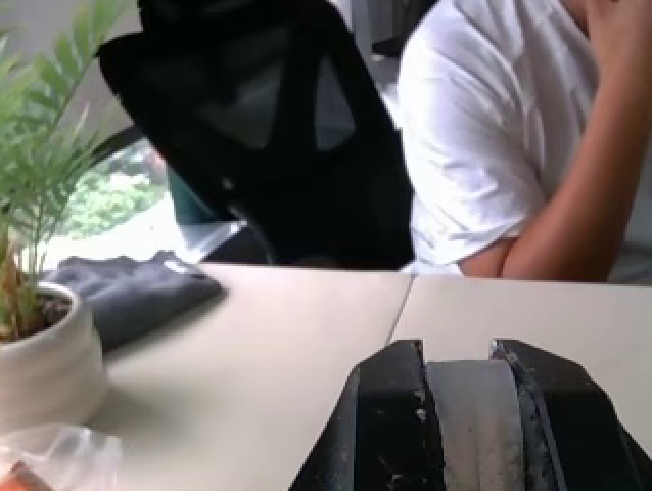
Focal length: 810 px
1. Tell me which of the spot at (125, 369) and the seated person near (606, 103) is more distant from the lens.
The seated person near (606, 103)
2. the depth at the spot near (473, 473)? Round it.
8cm
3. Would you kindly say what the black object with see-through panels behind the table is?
An office chair
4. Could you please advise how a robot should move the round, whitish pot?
Keep it upright and grip it gently.
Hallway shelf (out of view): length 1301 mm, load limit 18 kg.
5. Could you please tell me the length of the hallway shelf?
The hallway shelf is 1301 mm long.
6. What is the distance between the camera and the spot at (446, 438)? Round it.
8cm
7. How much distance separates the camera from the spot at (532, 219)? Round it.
82cm
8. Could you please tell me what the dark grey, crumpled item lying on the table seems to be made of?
Fabric
